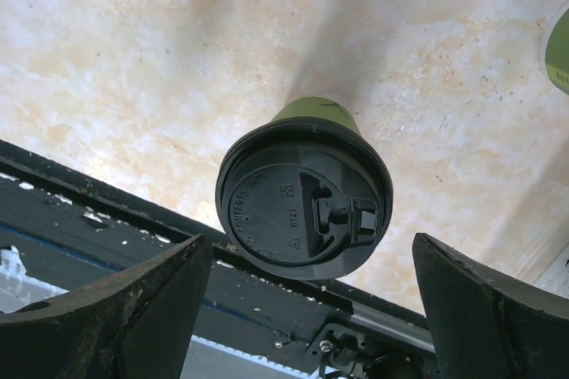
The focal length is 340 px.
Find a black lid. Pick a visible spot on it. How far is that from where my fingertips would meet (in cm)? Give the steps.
Where the fingertips would meet: at (312, 239), depth ~ 14.9 cm
Black lid: at (305, 187), depth ~ 15.9 cm
Ahead = object depth - fingertip depth = 15.9 - 14.9 = 1.0 cm
Right of the fingertips ~ -0.3 cm
Down from the fingertips ~ -2.3 cm
Total distance = sqrt(ahead**2 + right**2 + down**2) = sqrt(1.0**2 + (-0.3)**2 + (-2.3)**2) = 2.5 cm
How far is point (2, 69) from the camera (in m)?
0.254
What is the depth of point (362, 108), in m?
0.258
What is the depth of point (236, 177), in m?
0.157
